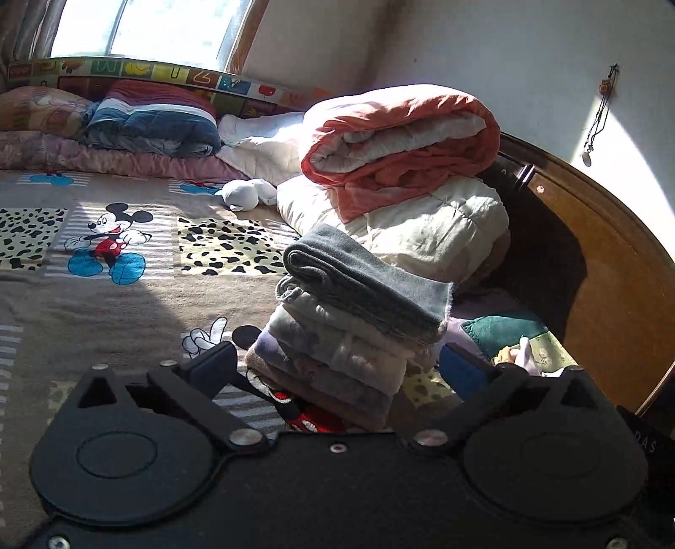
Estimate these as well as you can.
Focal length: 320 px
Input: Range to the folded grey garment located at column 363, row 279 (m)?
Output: 0.423 m, roughly.
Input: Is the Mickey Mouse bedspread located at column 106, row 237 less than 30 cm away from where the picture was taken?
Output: no
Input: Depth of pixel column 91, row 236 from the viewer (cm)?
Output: Roughly 58.2 cm from the viewpoint.
